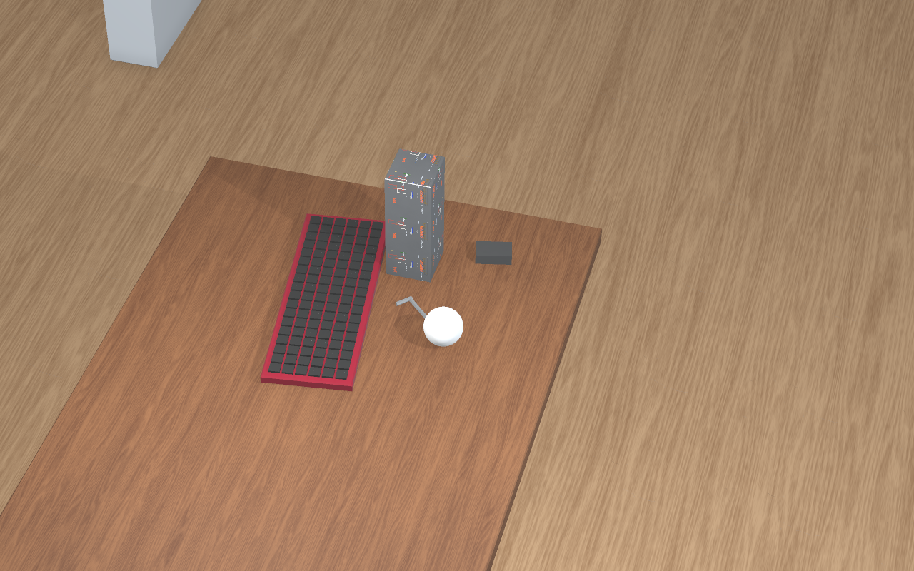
Question: In this photo, does the keyboard seen at (326, 303) lie less than 20 feet from the point the shot was taken from? Yes or no?
Answer: Yes.

Question: What's the z-distance of the hex key seen at (413, 304) from the camera? Give it in feet.
Answer: Around 9.7 feet.

Question: Which has the larger depth value, the ball seen at (443, 326) or pixel (374, 178)?
Answer: Pixel (374, 178).

Question: I want to know how far the box seen at (414, 215) is from the camera. Give it in feet.
Answer: Around 9.5 feet.

Question: From this vantage point, how far off is pixel (431, 268)? Give it in feet.
Answer: Around 9.8 feet.

Question: depth check: pixel (313, 363) vs pixel (881, 365), which is farther
Answer: Pixel (881, 365).

